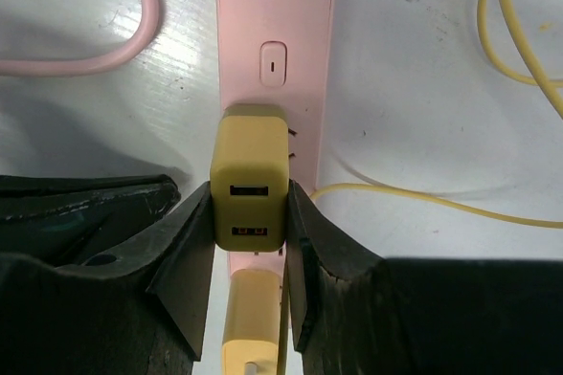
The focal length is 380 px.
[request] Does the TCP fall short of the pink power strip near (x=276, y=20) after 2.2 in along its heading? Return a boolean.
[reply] false
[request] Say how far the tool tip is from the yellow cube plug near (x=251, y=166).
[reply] 2.7 cm
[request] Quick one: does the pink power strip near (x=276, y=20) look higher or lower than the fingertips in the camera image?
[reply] higher
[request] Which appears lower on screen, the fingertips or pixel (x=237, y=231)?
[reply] pixel (x=237, y=231)
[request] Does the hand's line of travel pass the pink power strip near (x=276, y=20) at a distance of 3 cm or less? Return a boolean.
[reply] false
